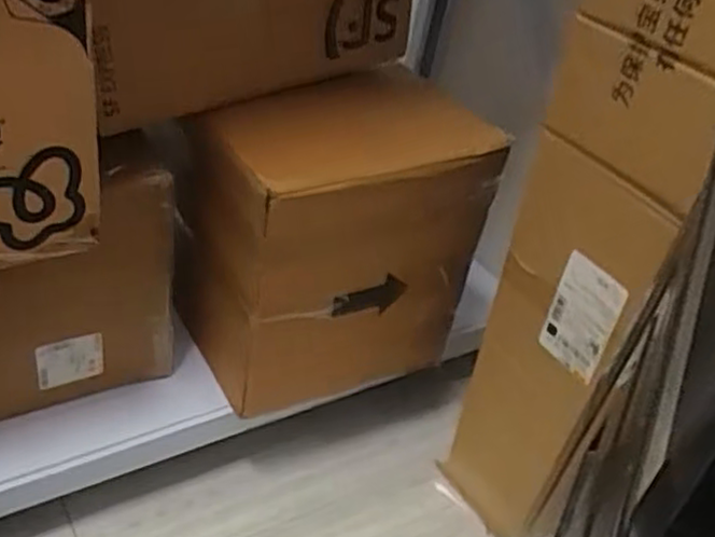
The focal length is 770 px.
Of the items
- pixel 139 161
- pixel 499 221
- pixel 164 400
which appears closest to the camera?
pixel 139 161

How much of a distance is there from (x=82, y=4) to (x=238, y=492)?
0.718 m

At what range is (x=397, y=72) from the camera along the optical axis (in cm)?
99.2

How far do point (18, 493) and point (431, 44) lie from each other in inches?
36.50

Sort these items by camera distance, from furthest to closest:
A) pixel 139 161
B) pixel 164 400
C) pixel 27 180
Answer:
pixel 164 400 > pixel 139 161 > pixel 27 180

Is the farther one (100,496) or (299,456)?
(299,456)

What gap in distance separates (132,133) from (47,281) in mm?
207

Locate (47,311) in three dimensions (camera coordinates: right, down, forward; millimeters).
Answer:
(-372, 51, 881)

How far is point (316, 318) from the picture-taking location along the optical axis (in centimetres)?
92.0

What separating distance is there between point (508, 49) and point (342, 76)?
39.2cm

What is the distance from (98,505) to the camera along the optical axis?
1016 mm

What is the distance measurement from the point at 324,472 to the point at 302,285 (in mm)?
390

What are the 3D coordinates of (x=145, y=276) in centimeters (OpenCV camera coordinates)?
(-25.4, 1.0, 89.7)

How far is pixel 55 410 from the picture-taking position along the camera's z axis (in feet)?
3.085

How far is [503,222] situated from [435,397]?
1.054 ft

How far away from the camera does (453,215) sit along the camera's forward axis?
90.8cm

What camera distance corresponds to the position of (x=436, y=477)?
1.145 m

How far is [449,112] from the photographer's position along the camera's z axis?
0.911m

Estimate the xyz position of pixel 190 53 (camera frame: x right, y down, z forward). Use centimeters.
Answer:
(-19.8, -25.4, 89.7)

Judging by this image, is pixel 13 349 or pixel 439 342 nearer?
pixel 13 349

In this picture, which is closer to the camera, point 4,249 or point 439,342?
point 4,249

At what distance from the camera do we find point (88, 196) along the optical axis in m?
0.683

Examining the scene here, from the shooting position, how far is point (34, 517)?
39.20 inches
